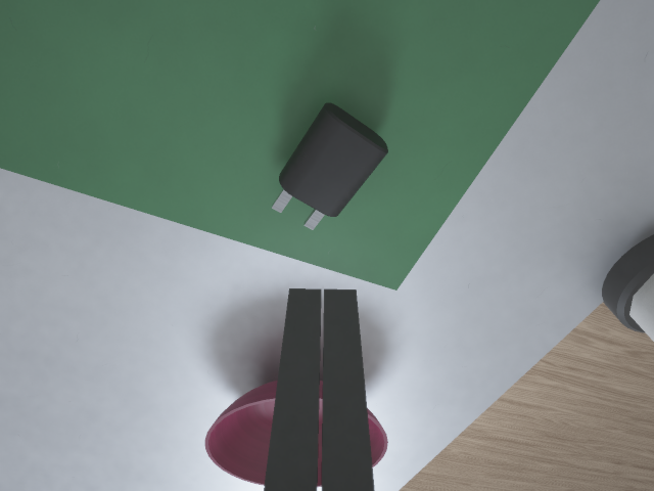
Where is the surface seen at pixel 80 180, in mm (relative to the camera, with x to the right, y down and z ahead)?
(-144, -38, 219)

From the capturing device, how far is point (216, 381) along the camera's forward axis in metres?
0.335

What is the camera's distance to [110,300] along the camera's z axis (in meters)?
0.275

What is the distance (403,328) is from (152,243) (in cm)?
19.6

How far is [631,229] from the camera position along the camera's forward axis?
9.84 inches

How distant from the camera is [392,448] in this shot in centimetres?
41.5

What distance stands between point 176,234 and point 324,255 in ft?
0.320

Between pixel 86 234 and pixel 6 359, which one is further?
pixel 6 359

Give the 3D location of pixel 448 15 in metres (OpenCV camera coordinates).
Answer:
(0.057, -0.107, 0.175)

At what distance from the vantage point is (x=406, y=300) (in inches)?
11.13

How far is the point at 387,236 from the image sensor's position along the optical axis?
248 millimetres

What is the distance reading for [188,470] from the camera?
1.417 ft

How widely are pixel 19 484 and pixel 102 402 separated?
0.734 feet

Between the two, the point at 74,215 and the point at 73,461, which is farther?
the point at 73,461

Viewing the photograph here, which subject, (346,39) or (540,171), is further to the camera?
(540,171)

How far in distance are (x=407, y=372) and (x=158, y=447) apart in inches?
10.97

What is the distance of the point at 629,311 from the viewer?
26.6cm
